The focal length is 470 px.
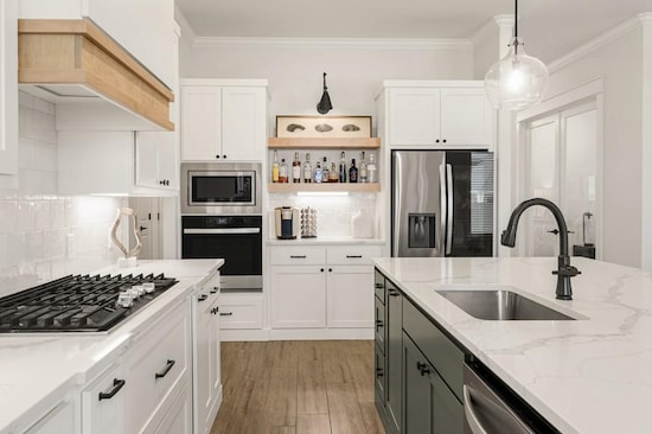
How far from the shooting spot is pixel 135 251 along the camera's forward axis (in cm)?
257

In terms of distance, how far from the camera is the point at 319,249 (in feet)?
14.0

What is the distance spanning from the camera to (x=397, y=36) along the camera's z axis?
4744 millimetres

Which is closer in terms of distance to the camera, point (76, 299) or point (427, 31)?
point (76, 299)

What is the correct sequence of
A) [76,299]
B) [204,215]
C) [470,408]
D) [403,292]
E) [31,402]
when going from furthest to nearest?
[204,215] > [403,292] > [76,299] > [470,408] > [31,402]

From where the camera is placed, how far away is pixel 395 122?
14.2 feet

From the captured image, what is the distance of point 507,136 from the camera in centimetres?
436

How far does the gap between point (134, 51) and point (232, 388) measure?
92.3 inches

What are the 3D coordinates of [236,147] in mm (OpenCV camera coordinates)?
(-811, -628, 4225)

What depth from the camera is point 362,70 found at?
4904 millimetres

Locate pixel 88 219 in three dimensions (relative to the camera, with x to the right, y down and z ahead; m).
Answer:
(-1.20, 0.01, 2.34)

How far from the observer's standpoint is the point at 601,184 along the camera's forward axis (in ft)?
15.5

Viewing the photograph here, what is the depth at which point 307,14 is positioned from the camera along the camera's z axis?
13.7 ft

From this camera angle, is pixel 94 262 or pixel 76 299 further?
pixel 94 262

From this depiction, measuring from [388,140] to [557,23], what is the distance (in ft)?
6.27

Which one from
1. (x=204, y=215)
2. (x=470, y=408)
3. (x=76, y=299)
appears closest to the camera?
(x=470, y=408)

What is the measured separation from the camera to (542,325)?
137 centimetres

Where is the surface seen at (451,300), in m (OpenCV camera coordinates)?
(0.52, 0.35, 2.00)

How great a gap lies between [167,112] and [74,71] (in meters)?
0.88

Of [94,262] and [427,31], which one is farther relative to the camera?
[427,31]

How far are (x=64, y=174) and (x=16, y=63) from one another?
93 centimetres

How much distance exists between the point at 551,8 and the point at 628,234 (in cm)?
212

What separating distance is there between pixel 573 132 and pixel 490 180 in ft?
5.69
